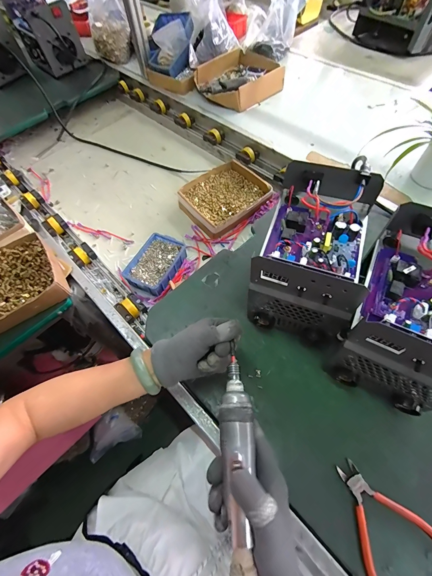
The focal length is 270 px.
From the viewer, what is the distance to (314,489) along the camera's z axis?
0.389 metres

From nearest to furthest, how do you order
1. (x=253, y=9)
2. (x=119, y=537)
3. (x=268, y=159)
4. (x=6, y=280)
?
(x=119, y=537), (x=6, y=280), (x=268, y=159), (x=253, y=9)

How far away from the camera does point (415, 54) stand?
0.985 metres

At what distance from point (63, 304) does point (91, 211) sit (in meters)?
0.369

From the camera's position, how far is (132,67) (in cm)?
109.2

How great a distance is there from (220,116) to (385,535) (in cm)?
104.6

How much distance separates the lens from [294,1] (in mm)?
922

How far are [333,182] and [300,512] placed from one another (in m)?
0.491

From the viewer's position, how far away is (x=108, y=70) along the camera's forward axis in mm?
1086

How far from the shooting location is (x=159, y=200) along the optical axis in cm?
82.6

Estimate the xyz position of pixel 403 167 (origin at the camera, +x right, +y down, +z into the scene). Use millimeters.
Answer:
(474, -305, 691)

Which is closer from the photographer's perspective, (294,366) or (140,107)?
(294,366)

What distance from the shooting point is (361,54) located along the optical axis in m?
1.043

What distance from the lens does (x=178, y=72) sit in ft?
3.182

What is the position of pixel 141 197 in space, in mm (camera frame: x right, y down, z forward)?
(-227, -277, 836)

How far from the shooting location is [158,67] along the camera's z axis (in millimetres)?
954

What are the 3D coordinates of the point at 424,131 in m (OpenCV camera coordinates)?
(0.464, -0.349, 0.608)

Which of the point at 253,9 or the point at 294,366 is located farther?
the point at 253,9

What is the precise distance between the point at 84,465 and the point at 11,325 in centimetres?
79.1

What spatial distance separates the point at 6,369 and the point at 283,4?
1.494 metres

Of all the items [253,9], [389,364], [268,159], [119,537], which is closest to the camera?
[389,364]

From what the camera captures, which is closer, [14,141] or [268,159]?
[268,159]

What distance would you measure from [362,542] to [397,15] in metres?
1.511
